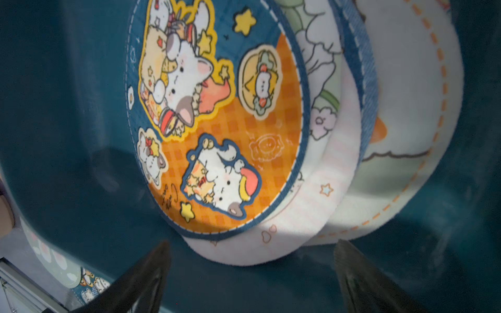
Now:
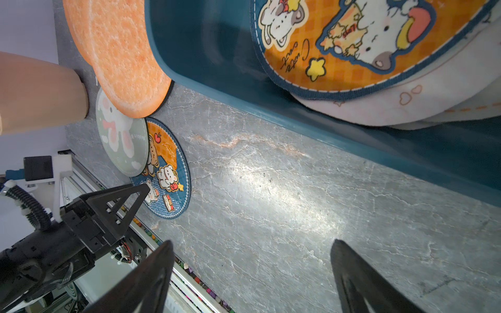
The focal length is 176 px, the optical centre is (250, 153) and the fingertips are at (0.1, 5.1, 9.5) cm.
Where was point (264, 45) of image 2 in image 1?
[146, 178]
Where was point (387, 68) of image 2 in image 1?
[241, 215]
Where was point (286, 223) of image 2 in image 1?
out of view
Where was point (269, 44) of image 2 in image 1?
[149, 179]
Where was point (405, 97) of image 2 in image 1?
[266, 235]
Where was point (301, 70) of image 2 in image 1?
[176, 210]
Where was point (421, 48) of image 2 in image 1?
[260, 200]
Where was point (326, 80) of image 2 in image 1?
[197, 223]
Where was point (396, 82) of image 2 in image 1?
[252, 225]
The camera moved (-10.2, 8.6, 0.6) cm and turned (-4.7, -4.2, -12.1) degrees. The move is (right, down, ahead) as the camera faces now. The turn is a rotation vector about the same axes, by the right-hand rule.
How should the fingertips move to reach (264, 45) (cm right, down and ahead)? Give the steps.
Match in image 1: (146, 178)
Lens distortion: small
Corrected for the turn = (146, 178) rotated by (4.7, 4.2, 12.1) degrees = (162, 143)
Shift in x = 162 - 264 = -102 px
Pixels from centre = 162 - 250 = -88 px
Depth = (focal length * move right - pixels from centre * move ahead) / shift = (176 * (-10.2) - (-88) * 0.6) / (-102) = (-1795.2 - (-52.8)) / (-102) = -1742.4 / (-102) = 17.1 cm
Right of the camera: about 1.4 cm
Down from the camera: about -9.8 cm
From the fingertips = (right, down, depth) - fingertips = (1.4, -9.8, 17.1) - (0.1, 5.1, 9.5) = (1.3, -14.9, 7.6) cm
Would closing now pinch that exact spot? no
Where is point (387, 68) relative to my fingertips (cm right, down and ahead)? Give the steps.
Match in image 1: (241, 215)
Lens distortion: small
Corrected for the turn = (241, 215) rotated by (4.7, 4.2, 12.1) degrees = (243, 197)
Shift in x = 243 - 387 = -144 px
Pixels from centre = 243 - 250 = -7 px
Depth = (focal length * move right - pixels from centre * move ahead) / shift = (176 * (-10.2) - (-7) * 0.6) / (-144) = (-1795.2 - (-4.2)) / (-144) = -1791 / (-144) = 12.4 cm
Right of the camera: about 9.7 cm
Down from the camera: about -5.6 cm
From the fingertips = (right, down, depth) - fingertips = (9.7, -5.6, 12.4) - (0.1, 5.1, 9.5) = (9.6, -10.7, 2.9) cm
Would closing now pinch that exact spot? no
